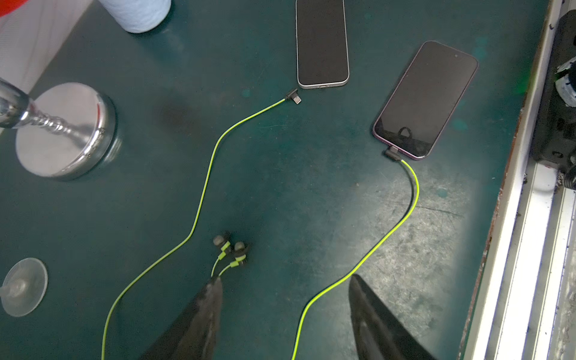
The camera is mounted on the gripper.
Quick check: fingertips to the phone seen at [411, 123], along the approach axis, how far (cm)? 18.9
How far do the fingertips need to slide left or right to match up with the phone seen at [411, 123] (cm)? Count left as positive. -15.7
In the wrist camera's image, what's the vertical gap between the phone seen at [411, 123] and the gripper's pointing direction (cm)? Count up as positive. 2.8
